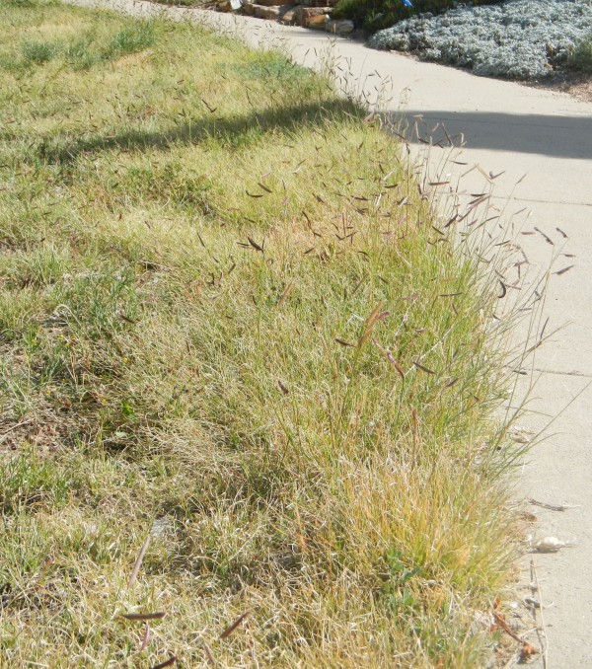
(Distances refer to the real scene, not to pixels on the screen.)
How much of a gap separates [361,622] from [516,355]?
6.72ft

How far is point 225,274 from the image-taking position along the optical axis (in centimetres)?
413

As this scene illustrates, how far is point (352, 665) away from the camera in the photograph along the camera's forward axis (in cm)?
203

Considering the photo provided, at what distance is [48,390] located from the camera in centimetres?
349

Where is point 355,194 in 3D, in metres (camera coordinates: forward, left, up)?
(5.07, -0.36, 0.84)

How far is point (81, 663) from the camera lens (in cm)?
215

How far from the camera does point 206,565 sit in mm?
2555

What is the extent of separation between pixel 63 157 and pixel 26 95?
2.50 m

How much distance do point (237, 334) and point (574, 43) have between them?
30.1 feet

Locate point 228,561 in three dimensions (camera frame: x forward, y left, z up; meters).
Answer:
(2.53, 0.20, -0.68)

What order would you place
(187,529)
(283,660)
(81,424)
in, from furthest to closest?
(81,424) > (187,529) > (283,660)

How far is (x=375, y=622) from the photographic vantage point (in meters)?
2.22

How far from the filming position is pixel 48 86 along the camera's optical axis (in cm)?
880

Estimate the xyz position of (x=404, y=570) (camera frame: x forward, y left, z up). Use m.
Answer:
(2.32, -0.30, -0.65)

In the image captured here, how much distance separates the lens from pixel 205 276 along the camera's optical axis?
429 cm

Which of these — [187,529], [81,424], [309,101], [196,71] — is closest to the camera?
[187,529]

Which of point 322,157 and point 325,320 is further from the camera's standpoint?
point 322,157

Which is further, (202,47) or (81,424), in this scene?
(202,47)

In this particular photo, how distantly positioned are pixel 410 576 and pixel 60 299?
95.6 inches

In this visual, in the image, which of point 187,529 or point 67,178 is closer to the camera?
point 187,529

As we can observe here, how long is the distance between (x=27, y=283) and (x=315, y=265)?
4.95 ft

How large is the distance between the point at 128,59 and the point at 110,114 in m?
3.12

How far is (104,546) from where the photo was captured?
2588 millimetres
